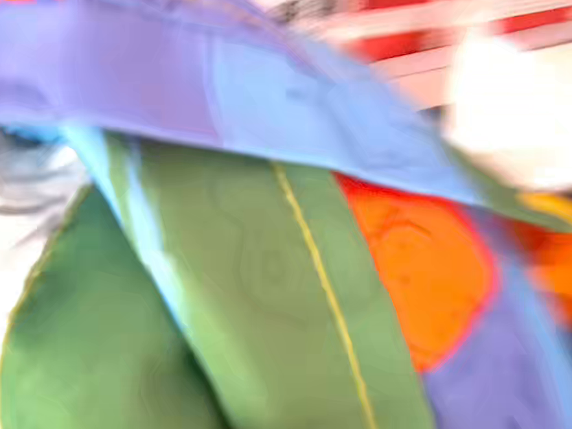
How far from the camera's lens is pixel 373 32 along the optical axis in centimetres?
44.1

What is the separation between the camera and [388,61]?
457 millimetres

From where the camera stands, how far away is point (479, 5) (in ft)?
1.424

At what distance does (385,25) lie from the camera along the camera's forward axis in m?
0.438

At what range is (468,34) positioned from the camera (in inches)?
17.94
